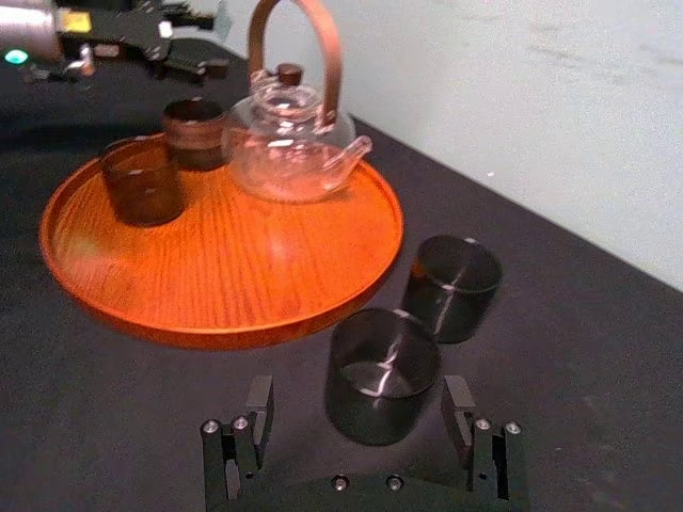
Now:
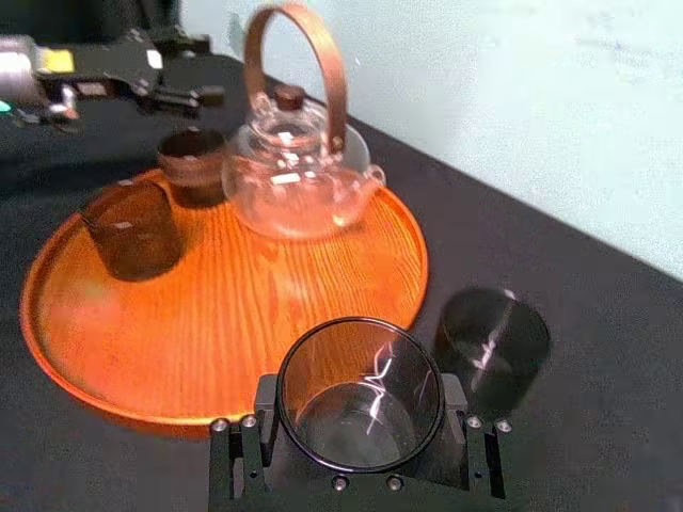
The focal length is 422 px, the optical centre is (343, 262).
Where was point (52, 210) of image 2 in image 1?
[53, 164]
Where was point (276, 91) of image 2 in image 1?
[279, 67]
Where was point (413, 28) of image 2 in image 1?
[394, 27]
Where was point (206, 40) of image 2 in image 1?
[211, 17]
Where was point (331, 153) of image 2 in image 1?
[324, 124]
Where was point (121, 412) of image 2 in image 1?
[144, 321]
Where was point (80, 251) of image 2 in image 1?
[90, 196]
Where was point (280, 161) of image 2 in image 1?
[277, 129]
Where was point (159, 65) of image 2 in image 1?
[169, 35]
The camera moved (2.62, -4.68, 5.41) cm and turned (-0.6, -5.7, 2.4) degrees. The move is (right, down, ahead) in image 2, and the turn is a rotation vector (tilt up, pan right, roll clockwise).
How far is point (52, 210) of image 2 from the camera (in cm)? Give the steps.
In image 1: (53, 164)
Lens distortion: small
Without the rotation = (53, 164) rotated by (0.6, 5.7, -2.4) degrees = (107, 176)
Shift in x = 107 - 52 = 55 px
Pixels from centre = 107 - 343 = -236 px
Depth = (focal length * move right - pixels from centre * move ahead) / shift = (422 * 2.62 - (-236) * 5.41) / 55 = (1105.64 - (-1276.76)) / 55 = 2382.4 / 55 = 43.3 cm
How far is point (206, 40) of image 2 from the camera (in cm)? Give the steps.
In image 1: (211, 17)
Lens distortion: small
Without the rotation = (211, 17) rotated by (0.6, 5.7, -2.4) degrees = (245, 22)
Shift in x = 245 - 206 = 39 px
Pixels from centre = 245 - 343 = -98 px
Depth = (focal length * move right - pixels from centre * move ahead) / shift = (422 * 2.62 - (-98) * 5.41) / 39 = (1105.64 - (-530.18)) / 39 = 1635.82 / 39 = 41.9 cm
